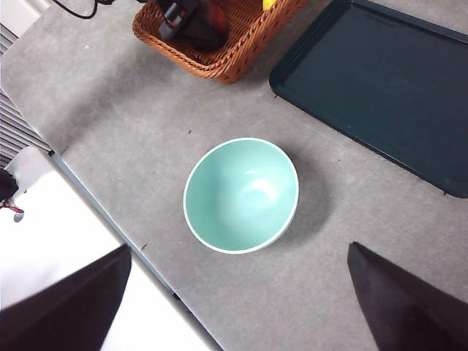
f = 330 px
The teal bowl near 241,193 lies roughly 255mm from the fingertips.
